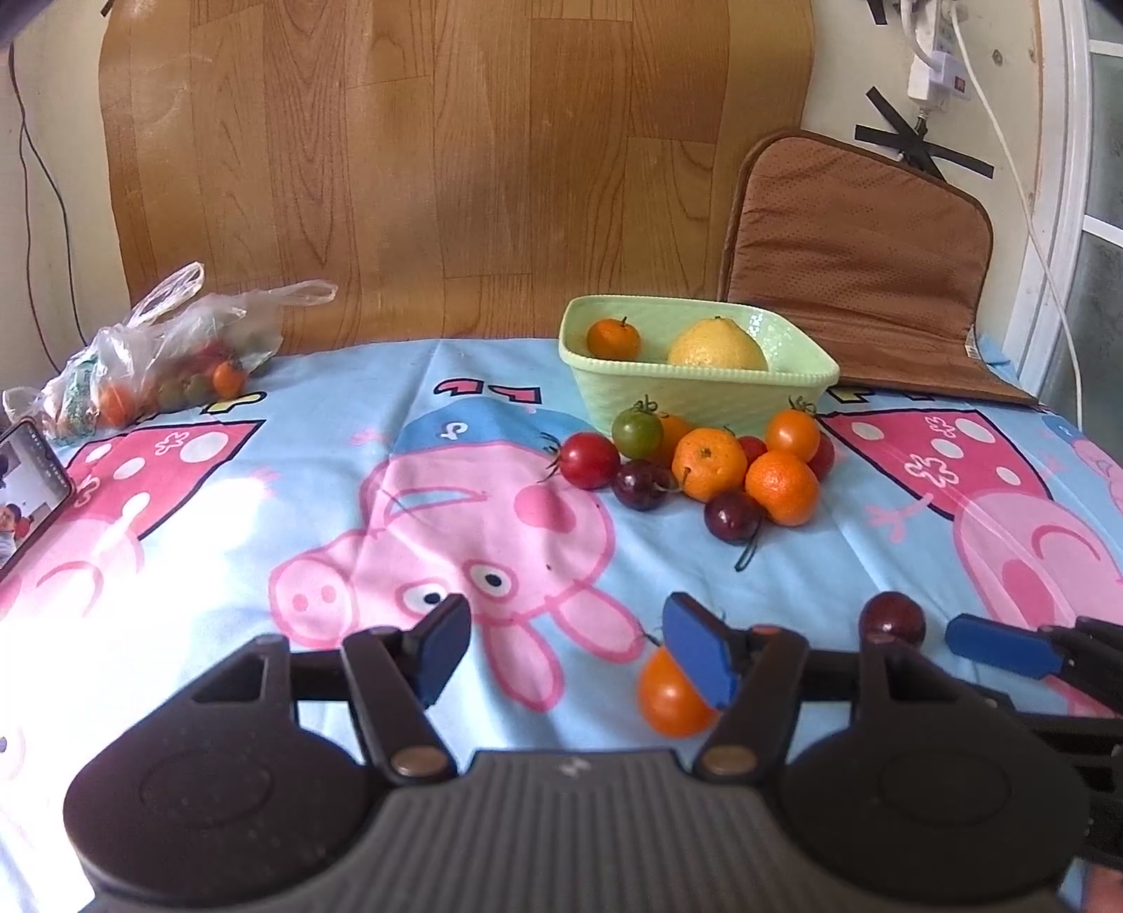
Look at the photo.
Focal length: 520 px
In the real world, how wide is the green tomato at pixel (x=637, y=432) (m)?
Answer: 0.025 m
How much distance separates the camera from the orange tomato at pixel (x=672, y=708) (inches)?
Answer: 5.8 in
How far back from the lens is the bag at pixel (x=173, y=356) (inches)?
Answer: 12.9 in
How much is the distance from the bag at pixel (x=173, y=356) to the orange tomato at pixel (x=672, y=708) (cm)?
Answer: 43.7 cm
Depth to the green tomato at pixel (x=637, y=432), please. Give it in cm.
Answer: 25.2 cm
